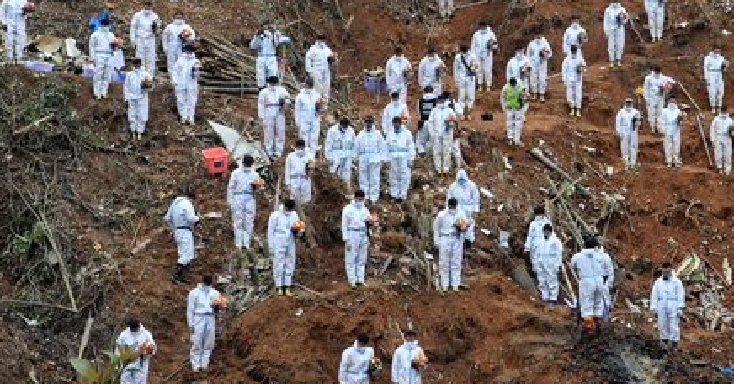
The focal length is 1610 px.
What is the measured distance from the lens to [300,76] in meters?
22.1

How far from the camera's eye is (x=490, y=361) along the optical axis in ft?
52.0

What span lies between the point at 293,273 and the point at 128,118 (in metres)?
3.32

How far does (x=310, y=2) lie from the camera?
24.1 metres

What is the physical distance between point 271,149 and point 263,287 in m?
2.27

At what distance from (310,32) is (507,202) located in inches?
248

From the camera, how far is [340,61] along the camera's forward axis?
24.0 meters

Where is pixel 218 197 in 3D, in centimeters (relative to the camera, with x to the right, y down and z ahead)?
(-162, 6, 1804)

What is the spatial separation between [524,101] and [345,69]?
4485 millimetres

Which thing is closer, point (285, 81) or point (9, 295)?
point (9, 295)

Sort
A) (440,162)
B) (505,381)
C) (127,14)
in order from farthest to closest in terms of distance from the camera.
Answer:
(127,14) → (440,162) → (505,381)

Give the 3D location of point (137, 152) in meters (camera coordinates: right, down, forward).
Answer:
(-2.58, -0.45, 18.61)

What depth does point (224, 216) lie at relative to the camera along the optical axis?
58.5 feet

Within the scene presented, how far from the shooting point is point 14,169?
1810cm

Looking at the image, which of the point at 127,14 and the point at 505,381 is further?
the point at 127,14

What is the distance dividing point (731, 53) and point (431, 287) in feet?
26.9

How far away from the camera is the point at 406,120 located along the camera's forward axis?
58.3 ft

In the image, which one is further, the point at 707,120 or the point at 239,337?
the point at 707,120

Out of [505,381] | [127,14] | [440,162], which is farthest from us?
[127,14]

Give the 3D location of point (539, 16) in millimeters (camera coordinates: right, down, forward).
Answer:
(2540, -2598, 23628)

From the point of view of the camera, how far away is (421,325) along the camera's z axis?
16.1 m

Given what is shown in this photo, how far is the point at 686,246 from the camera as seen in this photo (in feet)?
61.0

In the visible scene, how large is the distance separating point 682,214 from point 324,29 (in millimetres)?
7174
